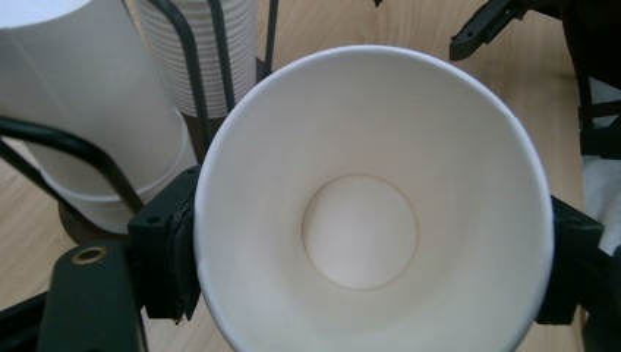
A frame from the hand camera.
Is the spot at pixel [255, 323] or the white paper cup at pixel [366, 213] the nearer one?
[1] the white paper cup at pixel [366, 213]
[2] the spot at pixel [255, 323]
2
